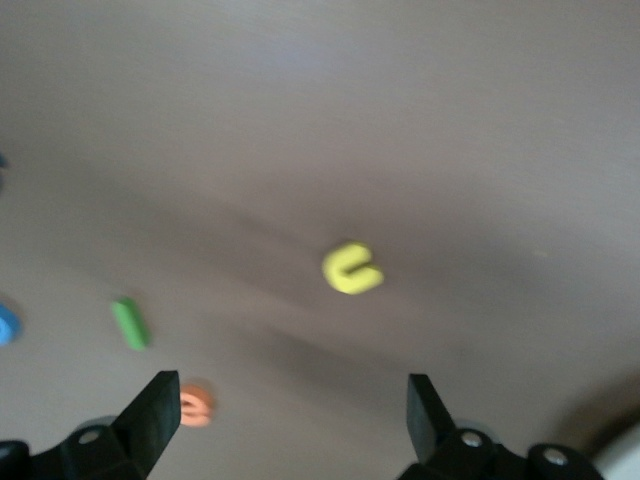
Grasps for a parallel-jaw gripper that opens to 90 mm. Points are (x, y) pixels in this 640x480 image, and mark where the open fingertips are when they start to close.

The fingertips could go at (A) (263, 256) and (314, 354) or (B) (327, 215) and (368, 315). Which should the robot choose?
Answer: B

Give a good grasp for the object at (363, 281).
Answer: [[310, 263], [400, 270]]

